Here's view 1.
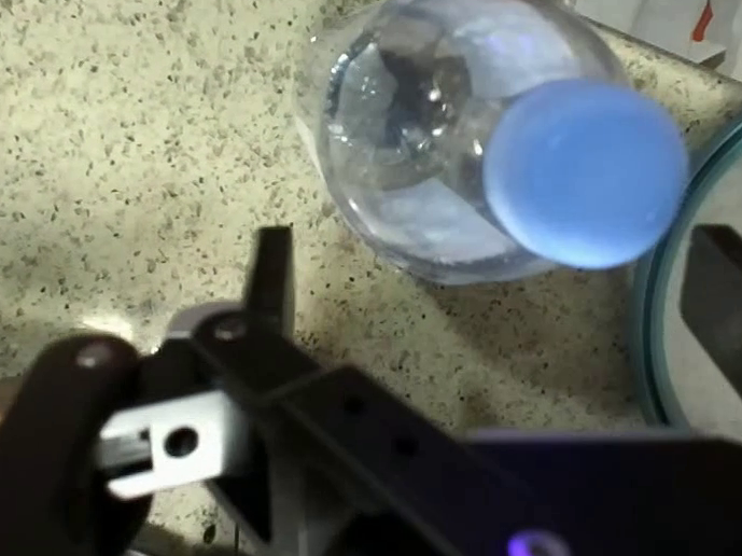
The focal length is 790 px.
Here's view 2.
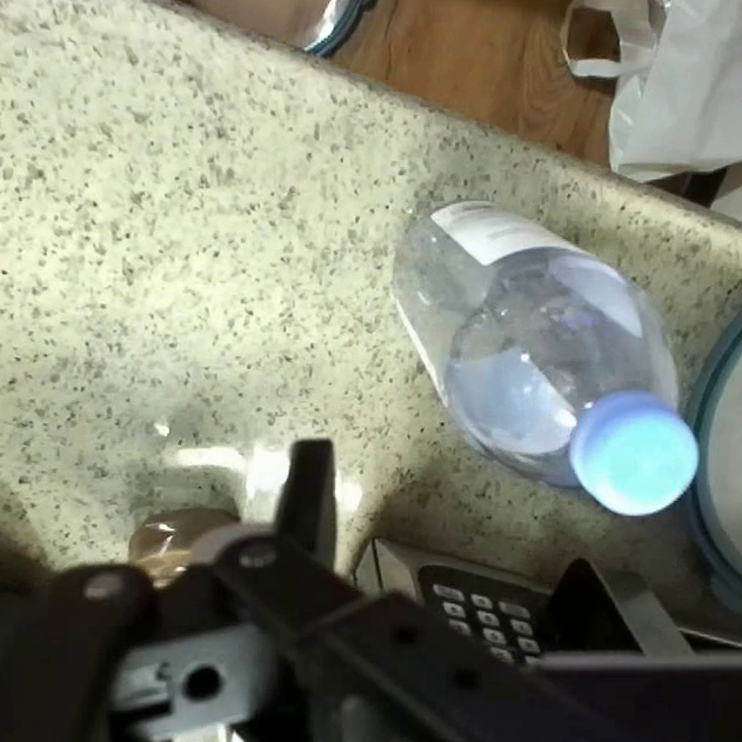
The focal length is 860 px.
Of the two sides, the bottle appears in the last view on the right.
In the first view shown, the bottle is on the right.
